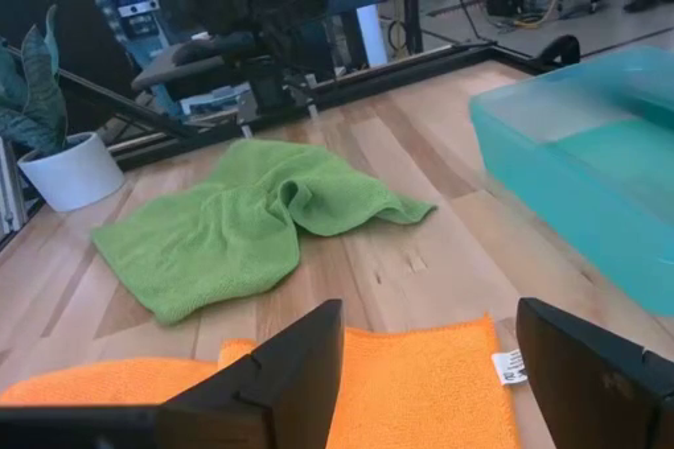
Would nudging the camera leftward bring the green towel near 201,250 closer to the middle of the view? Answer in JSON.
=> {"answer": "yes"}
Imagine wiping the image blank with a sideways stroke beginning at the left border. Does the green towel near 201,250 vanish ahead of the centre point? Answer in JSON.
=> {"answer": "yes"}
